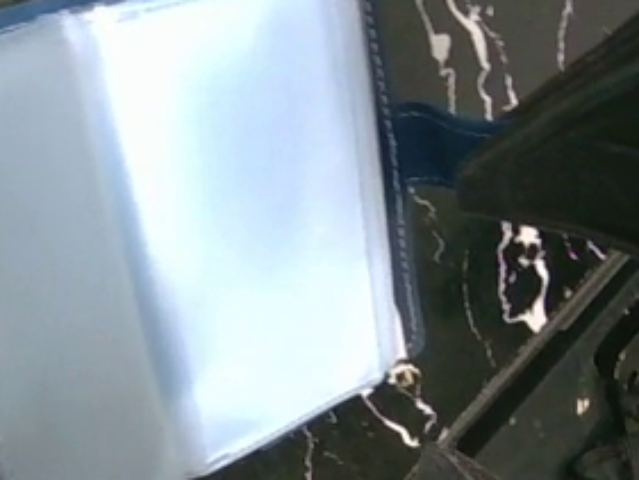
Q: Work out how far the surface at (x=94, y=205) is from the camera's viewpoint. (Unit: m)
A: 0.154 m.
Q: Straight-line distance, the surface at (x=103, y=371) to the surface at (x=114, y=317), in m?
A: 0.011 m.
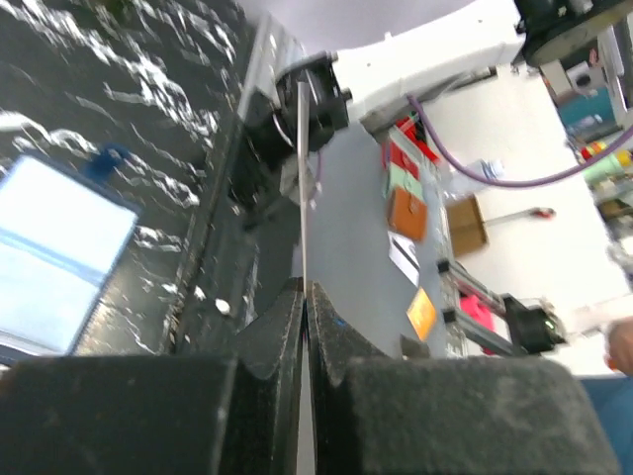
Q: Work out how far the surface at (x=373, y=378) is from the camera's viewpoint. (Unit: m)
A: 0.032 m.
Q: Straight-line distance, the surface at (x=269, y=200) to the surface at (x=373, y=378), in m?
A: 0.470 m.
